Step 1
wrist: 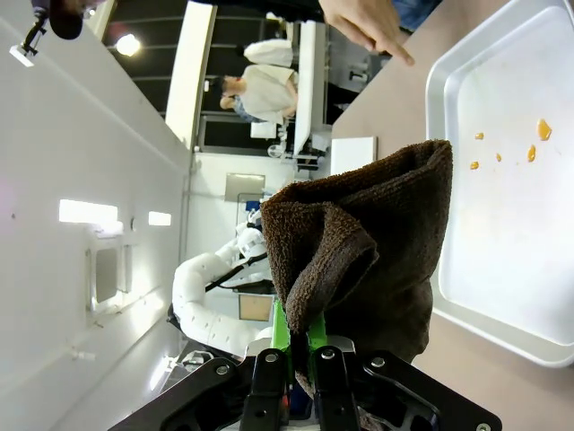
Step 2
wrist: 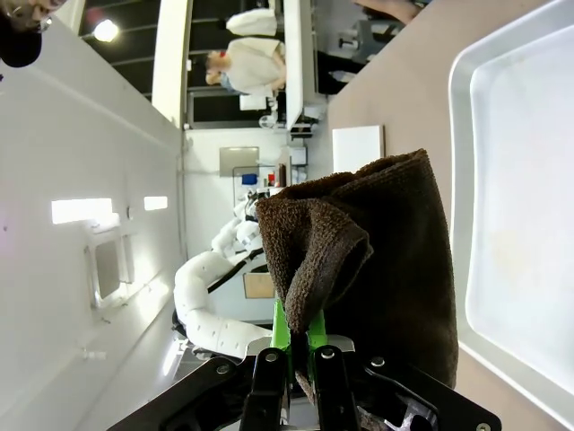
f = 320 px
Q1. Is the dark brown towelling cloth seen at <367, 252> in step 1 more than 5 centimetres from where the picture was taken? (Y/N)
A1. Y

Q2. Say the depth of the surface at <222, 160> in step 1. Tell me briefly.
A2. Approximately 591.4 centimetres.

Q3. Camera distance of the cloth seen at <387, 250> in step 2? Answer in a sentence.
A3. The depth is 12.8 centimetres.

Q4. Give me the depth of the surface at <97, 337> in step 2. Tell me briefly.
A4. Somewhere near 250.7 centimetres.

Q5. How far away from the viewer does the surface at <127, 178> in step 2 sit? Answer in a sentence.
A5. The surface at <127, 178> in step 2 sits about 355.7 centimetres away.

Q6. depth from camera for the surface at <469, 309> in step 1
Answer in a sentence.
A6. Its depth is about 35.1 centimetres.

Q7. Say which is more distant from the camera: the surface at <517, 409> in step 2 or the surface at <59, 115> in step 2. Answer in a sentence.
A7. That would be the surface at <59, 115> in step 2.

